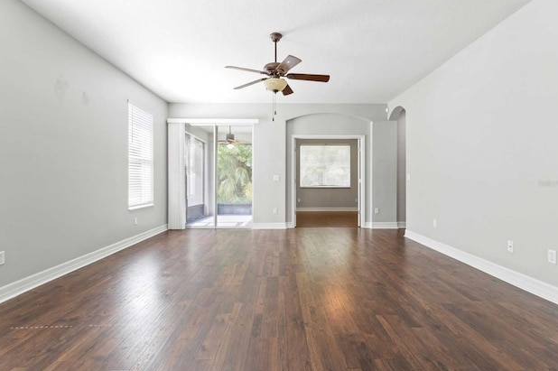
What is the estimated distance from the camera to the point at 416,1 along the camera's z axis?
281 centimetres

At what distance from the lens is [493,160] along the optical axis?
10.9 feet

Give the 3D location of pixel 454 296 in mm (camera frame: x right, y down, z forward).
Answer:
(1590, 1005, 2672)

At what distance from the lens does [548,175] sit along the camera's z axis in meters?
2.66

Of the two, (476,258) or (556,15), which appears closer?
(556,15)

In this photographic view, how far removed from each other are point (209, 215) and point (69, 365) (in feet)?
16.6

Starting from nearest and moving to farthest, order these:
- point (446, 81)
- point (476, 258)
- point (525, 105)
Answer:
1. point (525, 105)
2. point (476, 258)
3. point (446, 81)

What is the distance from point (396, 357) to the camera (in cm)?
171

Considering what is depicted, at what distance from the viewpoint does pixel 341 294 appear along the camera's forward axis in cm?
270

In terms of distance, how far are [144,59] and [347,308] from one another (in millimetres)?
4059

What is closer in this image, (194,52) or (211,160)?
(194,52)

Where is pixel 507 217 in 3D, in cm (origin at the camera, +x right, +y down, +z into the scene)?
(244, 34, 313)

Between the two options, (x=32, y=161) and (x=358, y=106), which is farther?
(x=358, y=106)

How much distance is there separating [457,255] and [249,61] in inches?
155

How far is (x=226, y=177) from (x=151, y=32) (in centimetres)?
360

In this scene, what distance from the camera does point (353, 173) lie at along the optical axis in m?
10.2

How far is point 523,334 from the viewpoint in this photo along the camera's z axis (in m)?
1.99

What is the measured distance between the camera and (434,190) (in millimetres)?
4585

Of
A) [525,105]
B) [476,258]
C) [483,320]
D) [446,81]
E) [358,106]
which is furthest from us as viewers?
[358,106]

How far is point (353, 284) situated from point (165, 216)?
4.70m

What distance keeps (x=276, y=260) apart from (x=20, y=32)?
362 centimetres

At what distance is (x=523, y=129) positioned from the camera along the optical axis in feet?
9.56

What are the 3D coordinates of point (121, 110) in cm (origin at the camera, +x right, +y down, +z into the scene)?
(-245, -117, 461)
